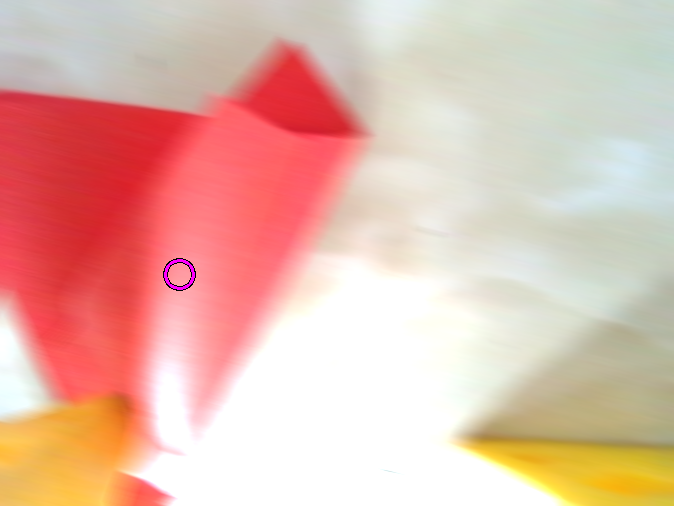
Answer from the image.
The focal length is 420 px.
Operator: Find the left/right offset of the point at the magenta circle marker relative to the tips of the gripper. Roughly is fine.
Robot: Left 3 cm
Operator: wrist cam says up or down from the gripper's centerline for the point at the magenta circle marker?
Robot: Up
